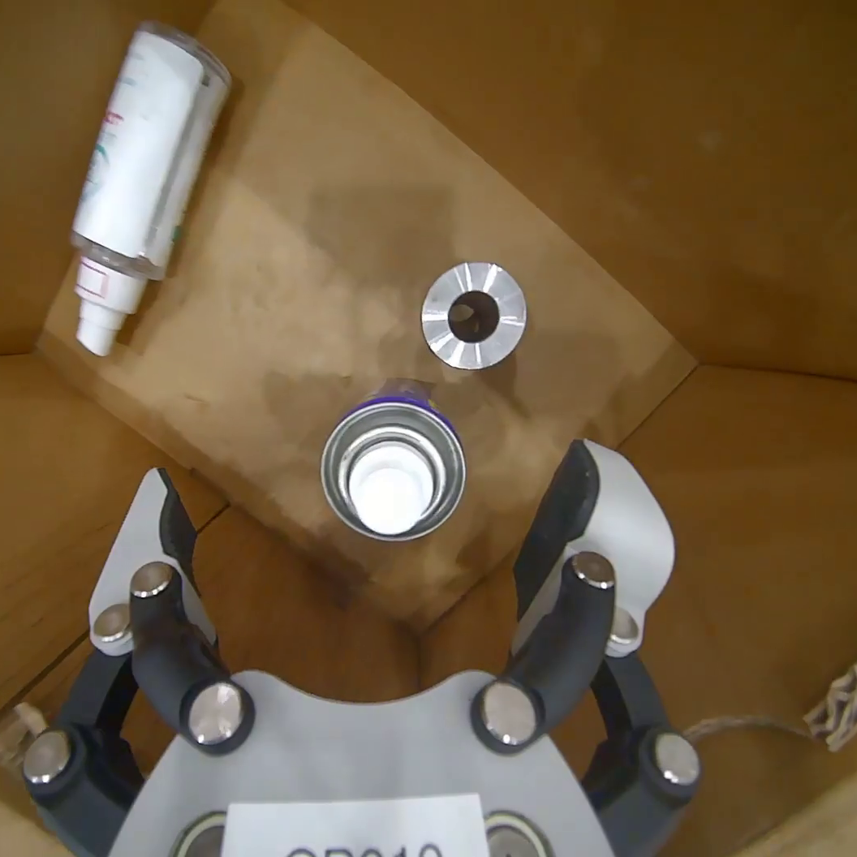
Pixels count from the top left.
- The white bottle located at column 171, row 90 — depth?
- 14.7 centimetres
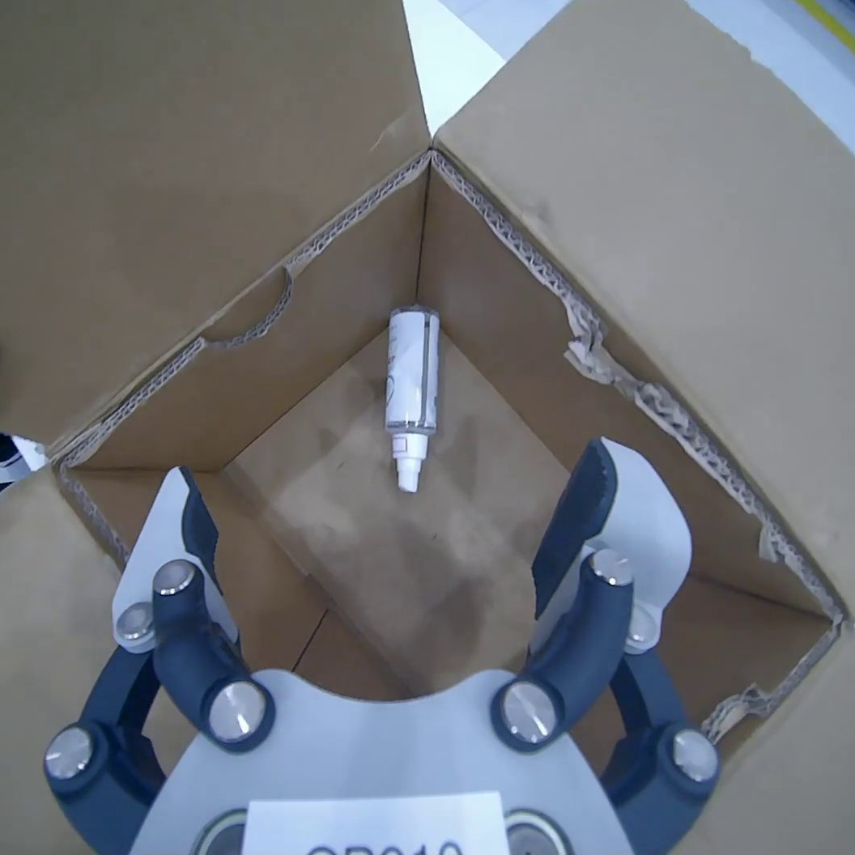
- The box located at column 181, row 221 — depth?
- 14.3 centimetres
